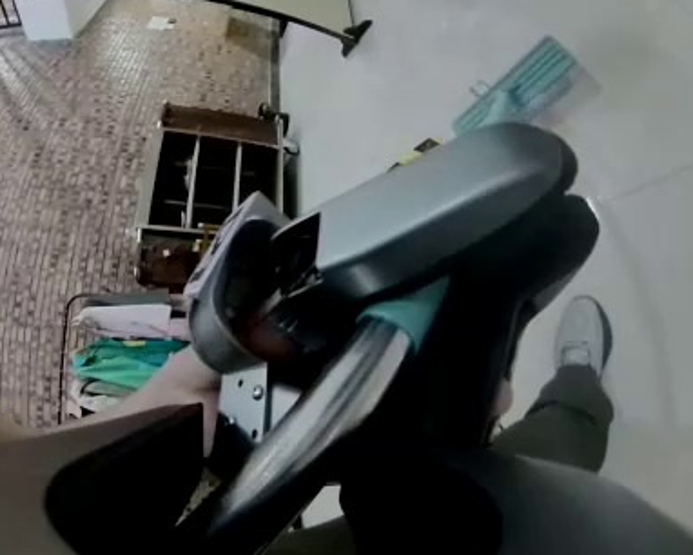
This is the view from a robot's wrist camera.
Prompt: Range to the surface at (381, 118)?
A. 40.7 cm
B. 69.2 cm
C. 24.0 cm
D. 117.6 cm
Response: D

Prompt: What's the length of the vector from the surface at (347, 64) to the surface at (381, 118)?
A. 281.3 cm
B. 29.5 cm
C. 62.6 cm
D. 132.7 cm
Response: C

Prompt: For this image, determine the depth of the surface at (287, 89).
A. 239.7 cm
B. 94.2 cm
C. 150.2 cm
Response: A

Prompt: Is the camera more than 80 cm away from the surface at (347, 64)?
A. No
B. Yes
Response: B

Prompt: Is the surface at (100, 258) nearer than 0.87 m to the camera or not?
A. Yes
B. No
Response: B

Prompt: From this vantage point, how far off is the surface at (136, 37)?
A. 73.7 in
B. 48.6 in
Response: A

